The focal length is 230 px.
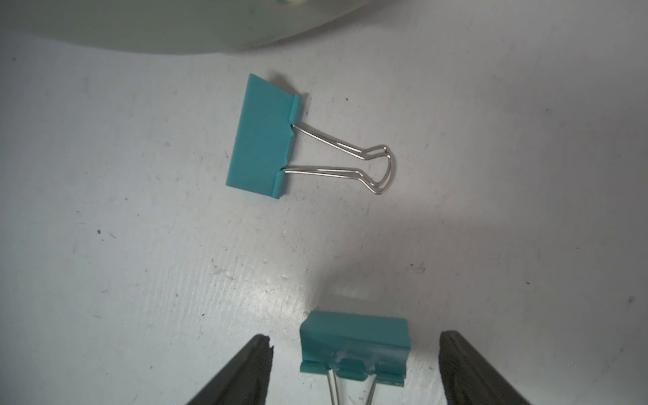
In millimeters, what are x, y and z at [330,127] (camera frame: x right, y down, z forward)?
(-2, -38, 112)

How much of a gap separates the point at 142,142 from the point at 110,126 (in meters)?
0.022

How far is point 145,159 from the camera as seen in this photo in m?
0.125

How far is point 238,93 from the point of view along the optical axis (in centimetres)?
11.7

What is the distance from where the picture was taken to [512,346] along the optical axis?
105mm

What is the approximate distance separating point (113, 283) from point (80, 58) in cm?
11.9

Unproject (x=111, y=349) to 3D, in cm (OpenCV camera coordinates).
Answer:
(-13.1, 7.6, 13.2)

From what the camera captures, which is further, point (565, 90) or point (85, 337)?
point (85, 337)

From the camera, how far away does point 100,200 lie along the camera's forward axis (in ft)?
0.424

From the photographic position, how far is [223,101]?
118 millimetres

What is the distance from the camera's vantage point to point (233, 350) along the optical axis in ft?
0.403

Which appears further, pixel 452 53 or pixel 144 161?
pixel 144 161

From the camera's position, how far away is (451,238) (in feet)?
0.351

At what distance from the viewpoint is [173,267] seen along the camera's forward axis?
0.411 ft

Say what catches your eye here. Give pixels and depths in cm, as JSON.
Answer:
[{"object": "upright teal clip", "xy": [353, 347], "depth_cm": 9.7}]

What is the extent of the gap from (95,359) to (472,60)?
0.253 m

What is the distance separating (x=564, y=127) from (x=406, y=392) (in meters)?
0.136
